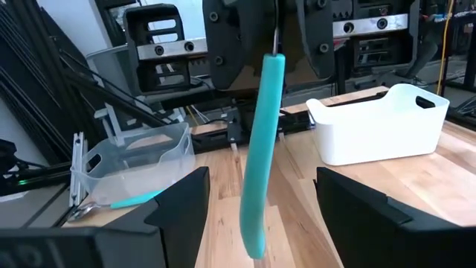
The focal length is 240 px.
Query: Would the white bin at (x=374, y=130) have to shift to the right or to the left to be centred horizontally in the shot?
Result: left
Query: which way does the teal handle at (x=270, y=94) need to move to get to the white bin at (x=374, y=130)? left or right?
Result: right
Query: The white bin at (x=374, y=130) is fixed in place. Closer to the camera or farther from it: which way does the teal handle at (x=270, y=94) have to go to reach it?
Result: farther
